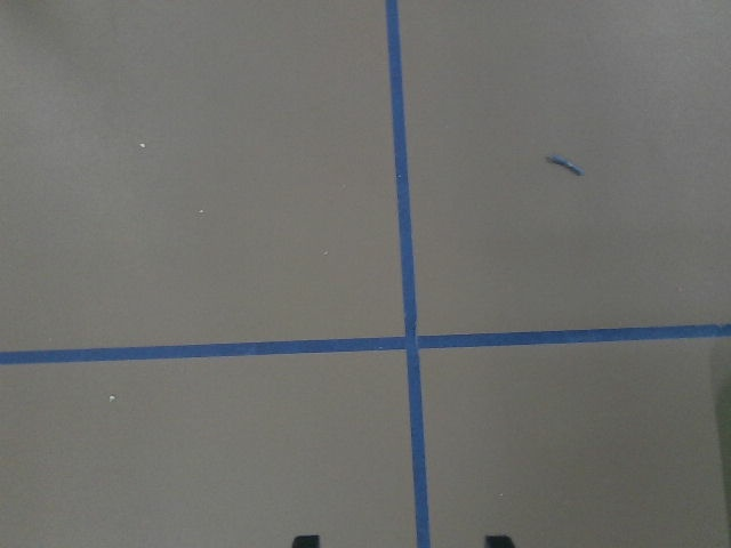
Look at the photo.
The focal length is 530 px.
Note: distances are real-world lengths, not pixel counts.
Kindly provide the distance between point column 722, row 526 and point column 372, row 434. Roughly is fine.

0.27 m

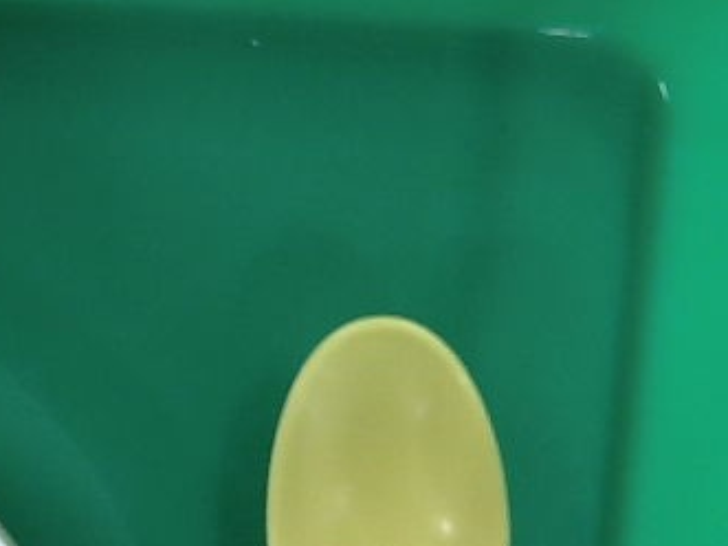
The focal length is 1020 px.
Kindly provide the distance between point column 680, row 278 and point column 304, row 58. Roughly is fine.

0.07 m

